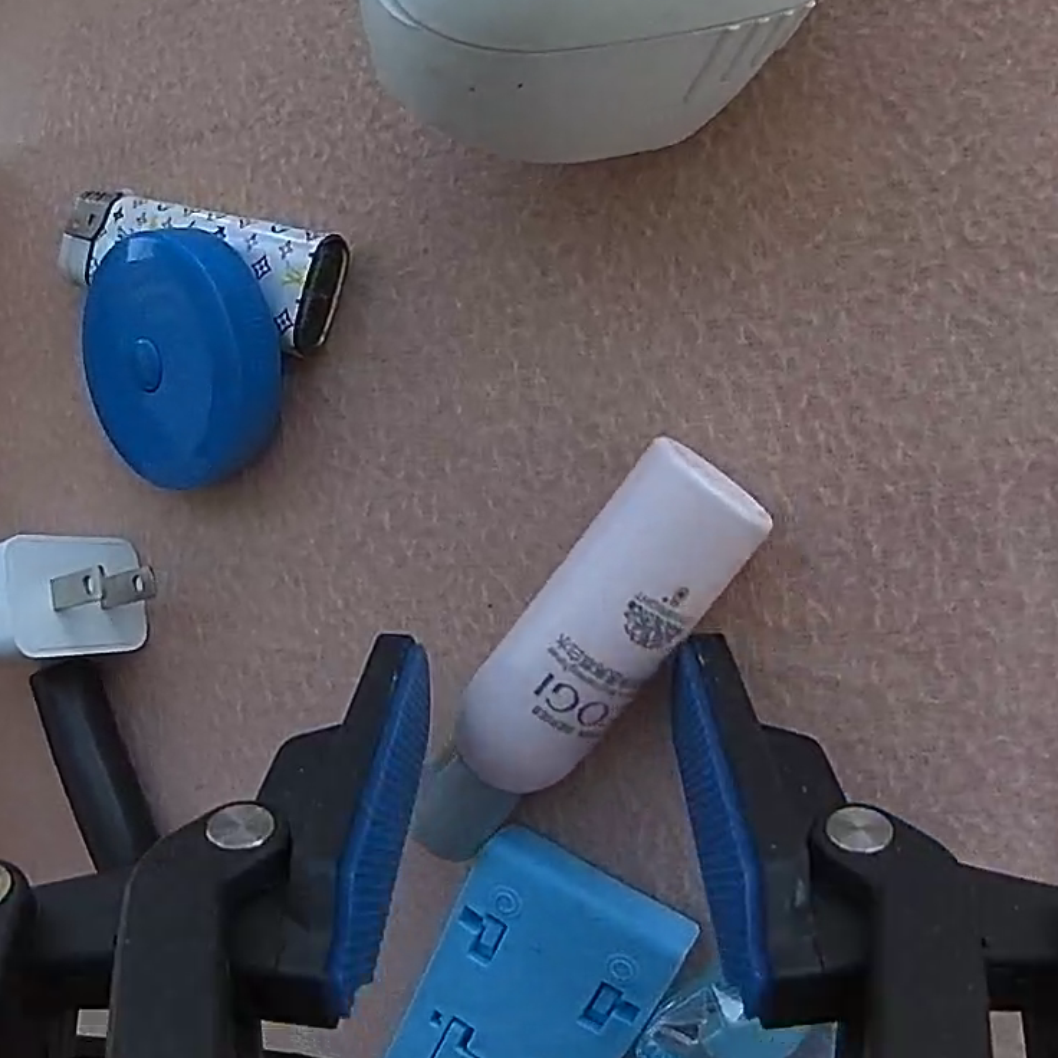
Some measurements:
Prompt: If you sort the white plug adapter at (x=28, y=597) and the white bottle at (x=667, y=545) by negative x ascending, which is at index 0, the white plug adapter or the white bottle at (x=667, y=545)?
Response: the white bottle

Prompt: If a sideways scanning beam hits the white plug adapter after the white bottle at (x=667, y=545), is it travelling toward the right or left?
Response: left

